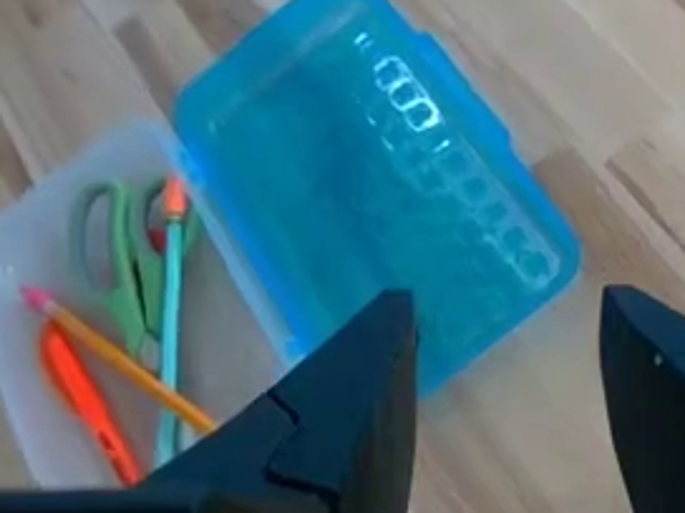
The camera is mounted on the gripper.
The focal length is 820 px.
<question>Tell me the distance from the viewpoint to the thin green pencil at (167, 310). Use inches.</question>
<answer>17.2</answer>
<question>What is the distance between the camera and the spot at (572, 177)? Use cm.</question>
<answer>41.0</answer>
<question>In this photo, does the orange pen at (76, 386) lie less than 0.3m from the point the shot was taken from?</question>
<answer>No.</answer>
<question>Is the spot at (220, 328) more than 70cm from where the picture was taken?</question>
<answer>No.</answer>
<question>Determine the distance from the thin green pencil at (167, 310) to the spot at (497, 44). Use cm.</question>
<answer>22.9</answer>
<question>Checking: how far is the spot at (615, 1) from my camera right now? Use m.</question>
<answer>0.433</answer>
